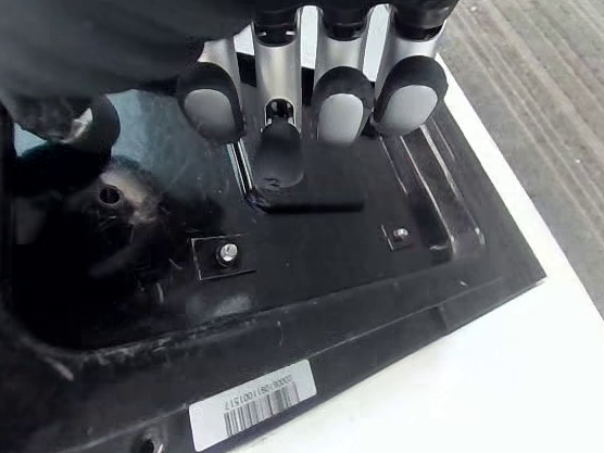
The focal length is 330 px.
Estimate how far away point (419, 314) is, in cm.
16.1
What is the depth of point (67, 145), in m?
0.12
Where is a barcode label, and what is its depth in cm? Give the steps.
Position in the image: (252, 406)
Opposite edges: (191, 429), (314, 380)
Size in the image = sqrt((314 - 191)^2 + (429 - 380)^2) = 132 px
Real size: about 4.7 cm
Distance = focal length * real size / size in the image = 330 * 4.7 / 132 = 11.8 cm
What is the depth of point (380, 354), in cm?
14.7
